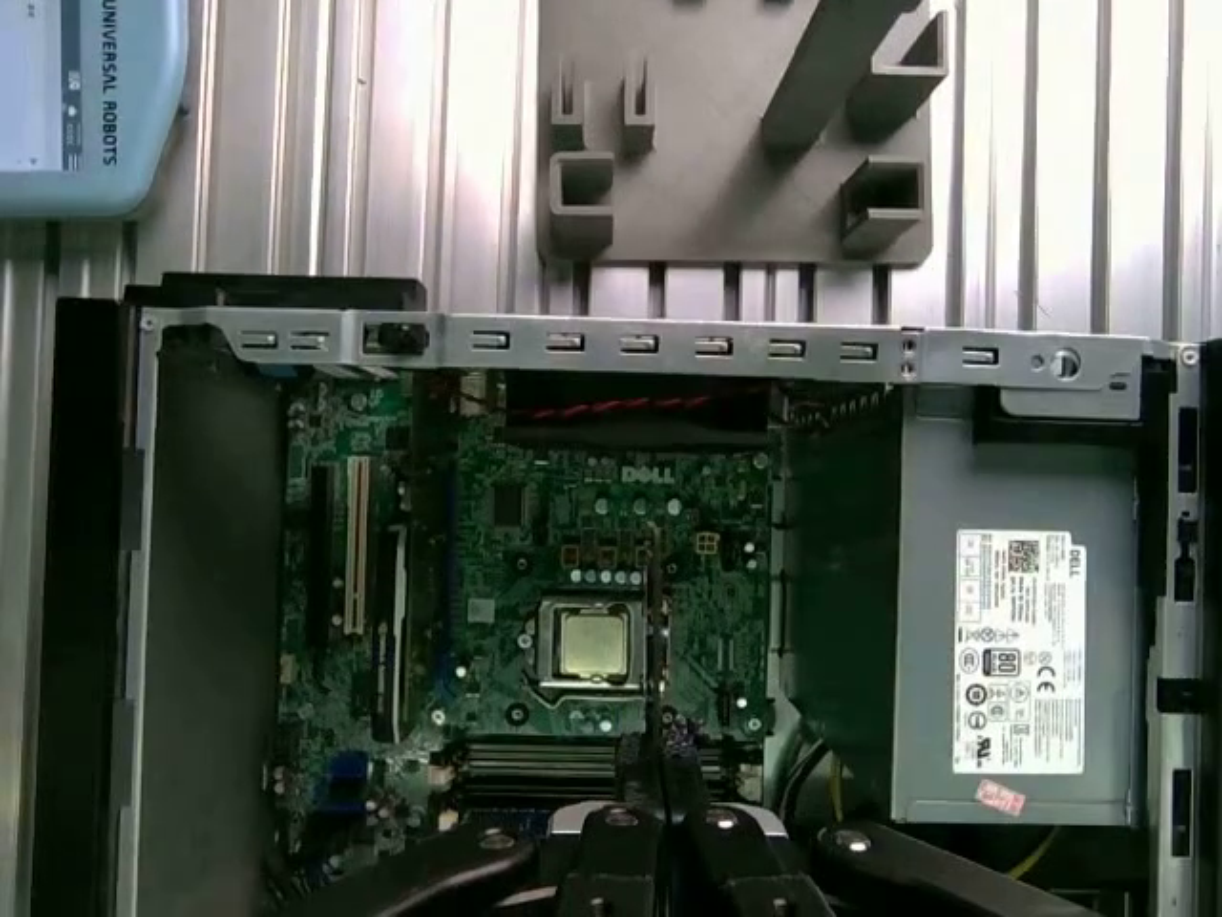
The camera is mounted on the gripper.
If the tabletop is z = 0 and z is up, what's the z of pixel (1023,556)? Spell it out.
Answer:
Fifteen centimetres
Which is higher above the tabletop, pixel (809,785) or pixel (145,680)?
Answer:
Pixel (145,680)
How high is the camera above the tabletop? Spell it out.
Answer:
Thirty-nine centimetres
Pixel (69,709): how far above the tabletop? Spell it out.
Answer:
Seventeen centimetres
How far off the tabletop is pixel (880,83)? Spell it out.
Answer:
Four centimetres
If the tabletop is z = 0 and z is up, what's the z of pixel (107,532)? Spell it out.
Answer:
Seventeen centimetres
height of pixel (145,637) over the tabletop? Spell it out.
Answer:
Sixteen centimetres
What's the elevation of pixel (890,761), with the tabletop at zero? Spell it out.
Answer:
Fifteen centimetres
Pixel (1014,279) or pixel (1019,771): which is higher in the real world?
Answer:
Pixel (1019,771)
